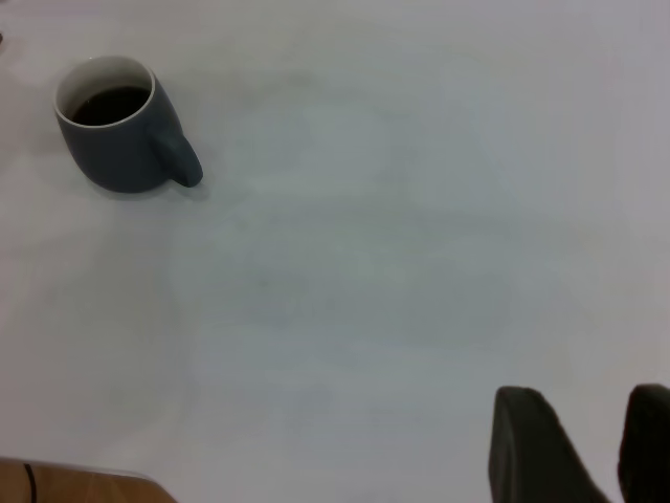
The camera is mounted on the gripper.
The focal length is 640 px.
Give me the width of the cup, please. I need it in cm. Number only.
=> 9.2
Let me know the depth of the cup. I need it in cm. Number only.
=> 50.6
